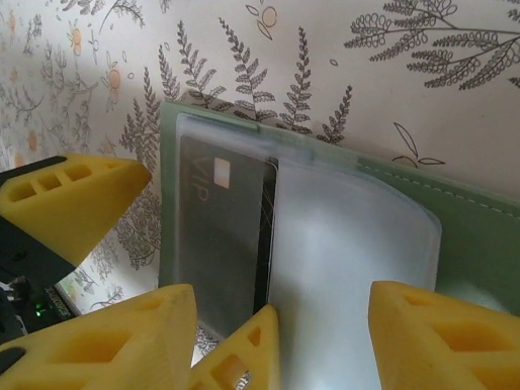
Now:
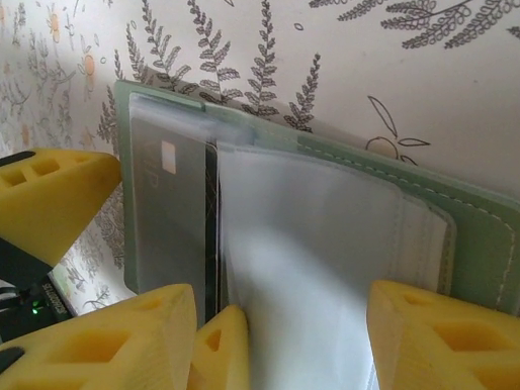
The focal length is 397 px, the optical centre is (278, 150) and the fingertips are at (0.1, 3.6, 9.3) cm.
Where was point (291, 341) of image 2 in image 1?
[327, 338]
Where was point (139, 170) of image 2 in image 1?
[186, 184]
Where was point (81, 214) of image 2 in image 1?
[106, 218]
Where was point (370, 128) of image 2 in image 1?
[395, 149]
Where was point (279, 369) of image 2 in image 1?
[314, 364]
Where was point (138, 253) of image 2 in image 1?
[177, 258]
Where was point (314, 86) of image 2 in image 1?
[345, 112]
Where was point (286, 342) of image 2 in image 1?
[321, 338]
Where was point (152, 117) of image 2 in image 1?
[204, 136]
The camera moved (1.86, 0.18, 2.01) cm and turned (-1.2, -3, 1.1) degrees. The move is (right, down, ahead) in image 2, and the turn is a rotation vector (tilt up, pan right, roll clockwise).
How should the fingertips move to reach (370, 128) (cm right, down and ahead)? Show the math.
Same point in image 1: (395, 149)
Lens distortion: small
With the camera's turn undone = (395, 149) rotated by (1.2, 3, -1.1) degrees = (418, 138)
Shift in x = 418 − 370 = 48 px
Pixels from centre = 418 − 278 = 140 px
Depth = (focal length × move right − pixels from centre × move ahead) / shift = (397 × 1.86 − 140 × 2.01) / 48 = (738.42 − 281.4) / 48 = 457.02 / 48 = 9.5 cm
Right of the camera = (x − centre x) × depth / focal length = (370 − 278) × 9.5 / 397 = 2.2 cm
Down from the camera = (y − centre y) × depth / focal length = (128 − 150) × 9.5 / 397 = -0.5 cm
From the fingertips = (right, down, depth) − fingertips = (2.2, -0.5, 9.5) − (0.1, 3.6, 9.3) = (2.1, -4.1, 0.2) cm
Between the fingers? no
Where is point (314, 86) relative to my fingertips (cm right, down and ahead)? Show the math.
Same point in image 1: (345, 112)
Lens distortion: small
With the camera's turn undone = (345, 112) rotated by (1.2, 3, -1.1) degrees = (366, 102)
Shift in x = 366 − 314 = 52 px
Pixels from centre = 366 − 278 = 88 px
Depth = (focal length × move right − pixels from centre × move ahead) / shift = (397 × 1.86 − 88 × 2.01) / 52 = (738.42 − 176.88) / 52 = 561.54 / 52 = 10.8 cm
Right of the camera = (x − centre x) × depth / focal length = (314 − 278) × 10.8 / 397 = 1.0 cm
Down from the camera = (y − centre y) × depth / focal length = (86 − 150) × 10.8 / 397 = -1.7 cm
From the fingertips = (right, down, depth) − fingertips = (1.0, -1.7, 10.8) − (0.1, 3.6, 9.3) = (0.9, -5.3, 1.5) cm
Between the fingers? no
